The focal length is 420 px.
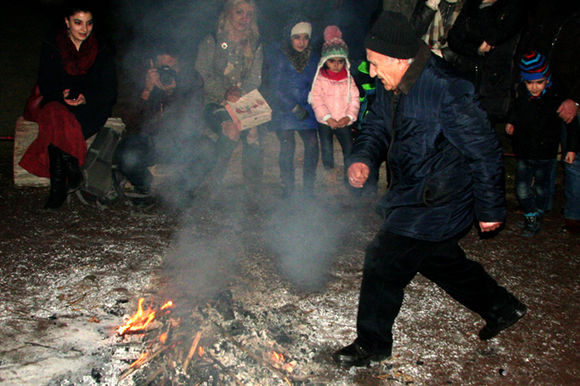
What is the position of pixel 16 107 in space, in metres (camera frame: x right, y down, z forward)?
(-4.84, -1.51, 7.39)

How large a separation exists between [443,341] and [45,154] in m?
4.65

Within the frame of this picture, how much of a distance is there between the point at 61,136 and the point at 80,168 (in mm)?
414

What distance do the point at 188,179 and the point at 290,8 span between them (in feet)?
11.1

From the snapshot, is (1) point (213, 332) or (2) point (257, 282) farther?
(2) point (257, 282)

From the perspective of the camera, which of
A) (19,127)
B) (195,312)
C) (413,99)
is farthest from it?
(19,127)

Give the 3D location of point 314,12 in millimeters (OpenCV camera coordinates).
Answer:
(396, -2945, 6809)

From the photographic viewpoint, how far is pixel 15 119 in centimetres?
718

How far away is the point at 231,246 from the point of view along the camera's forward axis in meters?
4.43

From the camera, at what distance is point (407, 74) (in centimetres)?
254

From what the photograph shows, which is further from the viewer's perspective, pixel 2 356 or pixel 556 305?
pixel 556 305

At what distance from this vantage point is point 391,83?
8.72ft

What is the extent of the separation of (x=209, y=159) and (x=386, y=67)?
3.44 metres

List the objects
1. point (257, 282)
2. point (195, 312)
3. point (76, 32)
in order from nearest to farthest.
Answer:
point (195, 312)
point (257, 282)
point (76, 32)

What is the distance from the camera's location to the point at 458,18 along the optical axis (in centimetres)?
518

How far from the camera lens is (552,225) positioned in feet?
17.1

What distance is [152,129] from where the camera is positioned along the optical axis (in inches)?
204

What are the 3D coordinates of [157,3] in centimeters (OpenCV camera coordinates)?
(-214, -304, 671)

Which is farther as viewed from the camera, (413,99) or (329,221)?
(329,221)

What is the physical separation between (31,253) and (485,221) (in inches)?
157

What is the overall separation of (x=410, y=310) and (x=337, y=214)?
1.96m

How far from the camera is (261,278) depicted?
387 cm

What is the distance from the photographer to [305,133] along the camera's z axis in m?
5.64
